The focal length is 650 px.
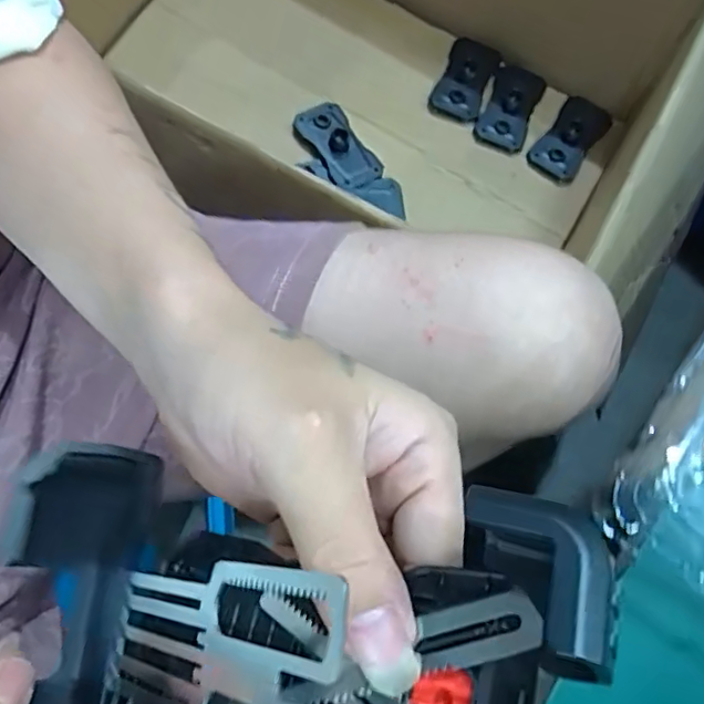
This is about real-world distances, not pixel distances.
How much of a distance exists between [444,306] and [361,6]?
64.0cm

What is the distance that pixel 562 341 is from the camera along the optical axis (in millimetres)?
295

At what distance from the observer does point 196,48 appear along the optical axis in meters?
0.808

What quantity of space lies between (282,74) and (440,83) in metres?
0.182

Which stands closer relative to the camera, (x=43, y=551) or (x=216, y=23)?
(x=43, y=551)

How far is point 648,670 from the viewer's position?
22.5 centimetres

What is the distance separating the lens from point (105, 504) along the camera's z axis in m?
0.190

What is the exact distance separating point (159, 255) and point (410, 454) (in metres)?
0.101

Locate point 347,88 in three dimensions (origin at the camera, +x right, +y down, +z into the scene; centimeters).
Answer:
(-0.4, -30.1, 77.2)

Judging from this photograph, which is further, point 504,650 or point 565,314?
point 565,314

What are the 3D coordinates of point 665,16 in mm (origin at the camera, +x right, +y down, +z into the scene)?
(322, -342, 676)

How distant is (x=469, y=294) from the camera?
0.299 metres

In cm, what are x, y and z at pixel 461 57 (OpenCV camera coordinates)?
(13.1, -34.8, 79.3)

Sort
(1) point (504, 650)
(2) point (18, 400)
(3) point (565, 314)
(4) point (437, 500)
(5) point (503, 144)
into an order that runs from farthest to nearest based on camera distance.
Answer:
(5) point (503, 144), (2) point (18, 400), (3) point (565, 314), (4) point (437, 500), (1) point (504, 650)

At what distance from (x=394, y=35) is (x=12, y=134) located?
626mm

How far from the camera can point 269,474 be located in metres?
0.156

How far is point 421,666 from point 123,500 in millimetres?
97

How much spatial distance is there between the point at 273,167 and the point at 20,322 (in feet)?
0.684

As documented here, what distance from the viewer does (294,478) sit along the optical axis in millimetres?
155

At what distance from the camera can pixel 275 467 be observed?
0.156m

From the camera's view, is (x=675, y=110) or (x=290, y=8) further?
(x=290, y=8)

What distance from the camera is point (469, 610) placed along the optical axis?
155mm

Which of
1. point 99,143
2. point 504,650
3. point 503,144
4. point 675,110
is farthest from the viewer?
point 503,144
